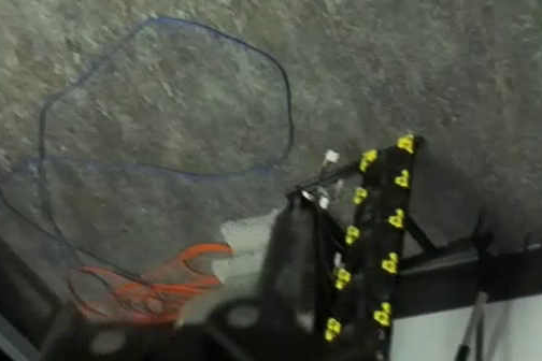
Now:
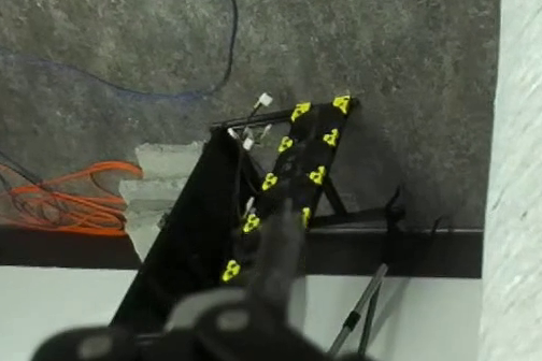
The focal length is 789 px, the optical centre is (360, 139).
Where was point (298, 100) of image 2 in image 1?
[363, 149]
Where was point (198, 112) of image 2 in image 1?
[272, 181]
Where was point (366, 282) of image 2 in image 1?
[468, 312]
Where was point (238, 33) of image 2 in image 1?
[293, 99]
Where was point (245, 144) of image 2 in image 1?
[322, 203]
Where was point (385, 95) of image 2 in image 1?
[446, 126]
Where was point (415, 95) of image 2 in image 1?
[475, 120]
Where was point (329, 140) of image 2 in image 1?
[401, 182]
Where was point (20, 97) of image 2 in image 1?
[105, 202]
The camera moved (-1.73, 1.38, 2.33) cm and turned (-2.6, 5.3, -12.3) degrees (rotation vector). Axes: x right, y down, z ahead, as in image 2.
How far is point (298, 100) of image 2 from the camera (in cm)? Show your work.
In image 1: (363, 149)
Lens distortion: small
Corrected for the turn = (363, 149) rotated by (2.6, -5.3, 12.3) degrees = (292, 106)
Parallax in x = 292 − 298 = -6 px, too small to triangulate
Depth ≈ 183.7 cm
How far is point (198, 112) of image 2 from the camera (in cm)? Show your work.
In image 1: (272, 181)
Lens distortion: small
Corrected for the turn = (272, 181) rotated by (2.6, -5.3, 12.3) degrees = (195, 118)
Parallax in y = 118 − 112 = 6 px, too small to triangulate
Depth ≈ 195.3 cm
